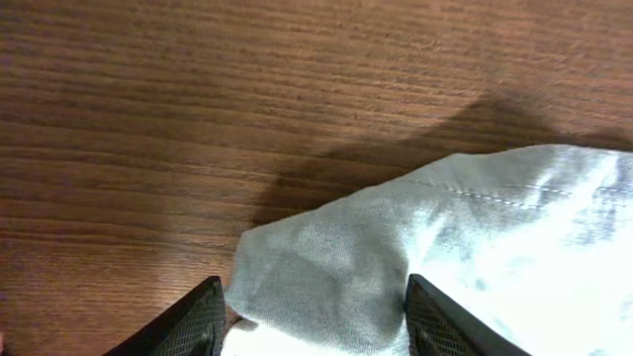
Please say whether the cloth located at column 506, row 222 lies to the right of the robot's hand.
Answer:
Yep
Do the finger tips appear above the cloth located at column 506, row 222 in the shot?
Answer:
Nope
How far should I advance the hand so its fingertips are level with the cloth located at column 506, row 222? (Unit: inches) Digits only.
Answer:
0.7
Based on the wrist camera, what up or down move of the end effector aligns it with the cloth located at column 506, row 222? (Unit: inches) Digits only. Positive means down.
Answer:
-0.5
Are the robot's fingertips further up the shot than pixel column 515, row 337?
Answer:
Yep
